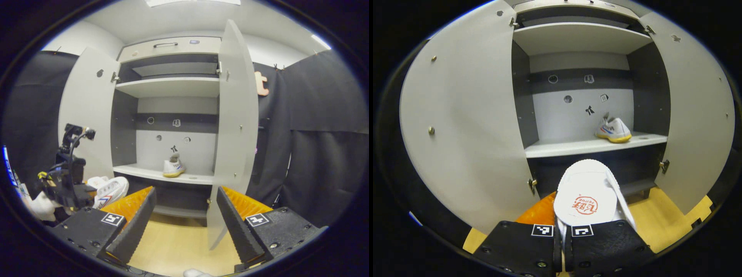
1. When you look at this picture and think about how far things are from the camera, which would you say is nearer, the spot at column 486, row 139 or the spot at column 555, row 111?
The spot at column 486, row 139 is closest.
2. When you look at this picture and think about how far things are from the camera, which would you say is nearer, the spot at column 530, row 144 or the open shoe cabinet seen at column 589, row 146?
The open shoe cabinet seen at column 589, row 146 is closest.
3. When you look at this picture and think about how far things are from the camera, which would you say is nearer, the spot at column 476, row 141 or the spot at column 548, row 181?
The spot at column 476, row 141 is closest.
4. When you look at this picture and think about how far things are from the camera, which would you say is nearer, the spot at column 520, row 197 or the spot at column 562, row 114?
The spot at column 520, row 197 is closest.
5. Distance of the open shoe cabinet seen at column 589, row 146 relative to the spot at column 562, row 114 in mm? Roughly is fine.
Close to 215 mm.
